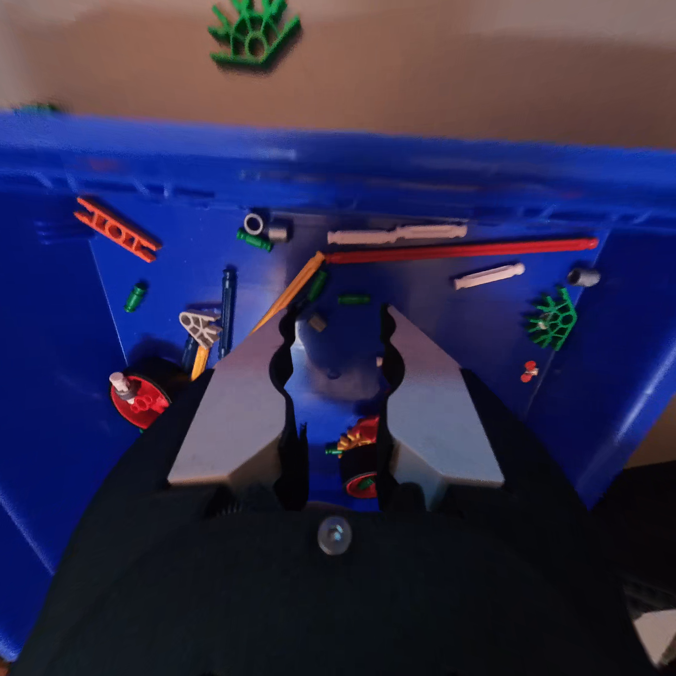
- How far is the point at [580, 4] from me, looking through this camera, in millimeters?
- Approx. 108 mm
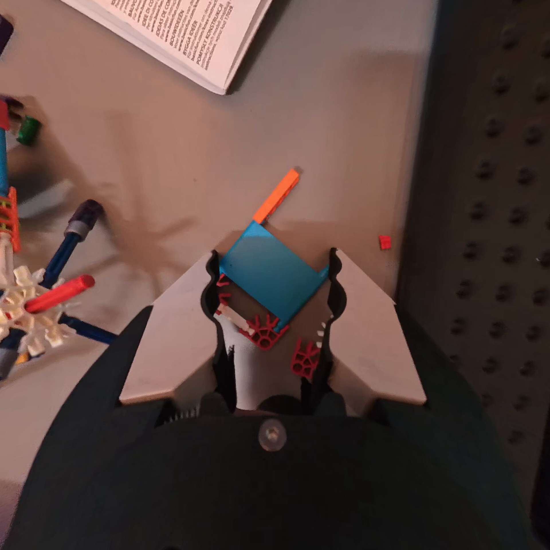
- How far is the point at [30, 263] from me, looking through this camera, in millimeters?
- Approx. 153 mm
